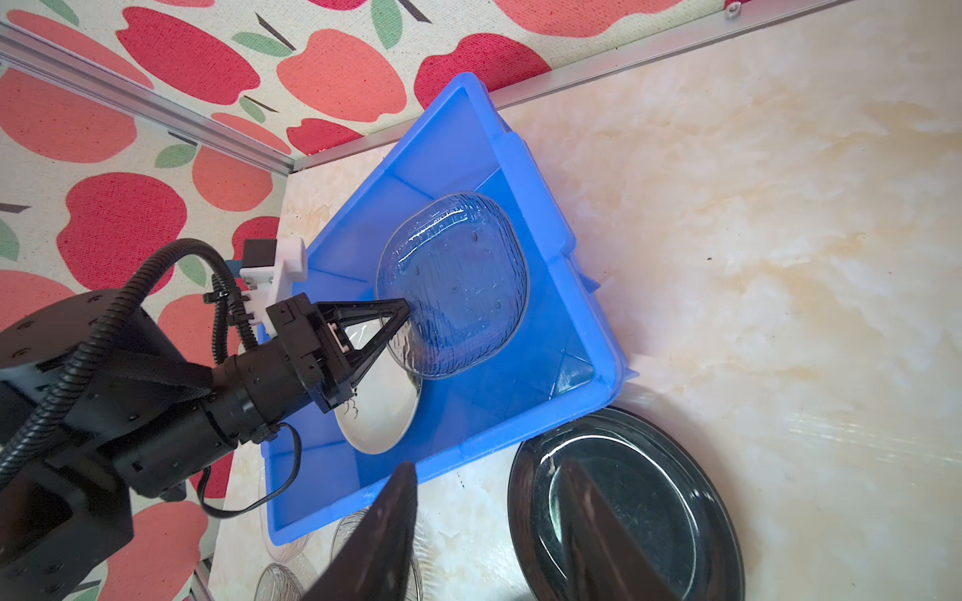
- Would the blue plastic bin at (556, 374) remain out ahead of the end effector after it moves 2 inches forward?
- yes
- What forward advance puts the fingertips level with the black plate at (653, 483)? [inches] Tell me briefly.
- Estimated 3.2 inches.
- Which vertical way does the arm shift, in its camera's picture, to aim straight at the black plate at (653, 483)? Tell me briefly.
- Go down to aim at the black plate at (653, 483).
